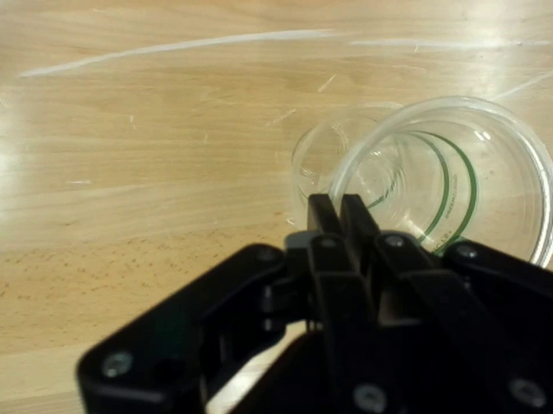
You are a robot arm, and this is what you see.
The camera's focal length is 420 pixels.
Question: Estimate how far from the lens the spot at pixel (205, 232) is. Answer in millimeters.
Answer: Approximately 346mm.

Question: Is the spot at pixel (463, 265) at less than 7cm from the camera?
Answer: no

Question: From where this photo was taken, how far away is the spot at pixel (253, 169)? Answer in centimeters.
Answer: 34cm, roughly.

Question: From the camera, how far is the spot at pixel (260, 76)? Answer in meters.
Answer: 0.33m from the camera.

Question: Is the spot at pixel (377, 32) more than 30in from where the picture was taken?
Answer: no

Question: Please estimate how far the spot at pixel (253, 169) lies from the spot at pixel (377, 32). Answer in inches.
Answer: About 6in, straight-line.

